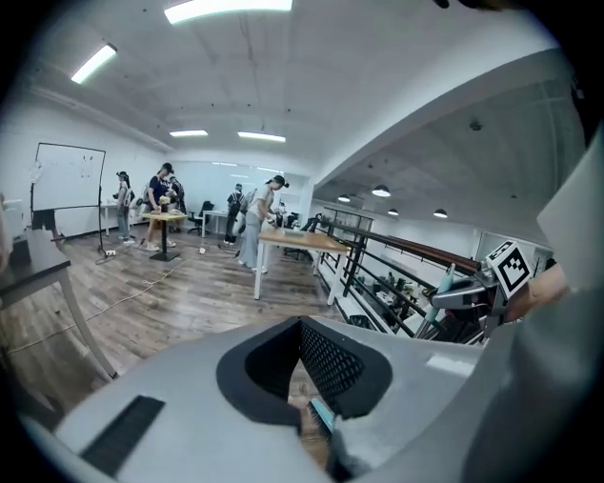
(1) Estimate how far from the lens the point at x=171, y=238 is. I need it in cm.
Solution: It's roughly 289 cm from the lens.
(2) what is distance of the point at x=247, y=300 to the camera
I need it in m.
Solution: Depth: 1.51 m.
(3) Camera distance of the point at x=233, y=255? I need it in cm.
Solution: Close to 278 cm.
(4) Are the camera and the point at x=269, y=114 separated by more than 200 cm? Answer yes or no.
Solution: Yes
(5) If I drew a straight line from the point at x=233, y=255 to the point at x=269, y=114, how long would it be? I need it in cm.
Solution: Estimated: 376 cm.
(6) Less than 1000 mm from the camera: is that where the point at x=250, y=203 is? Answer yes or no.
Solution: No
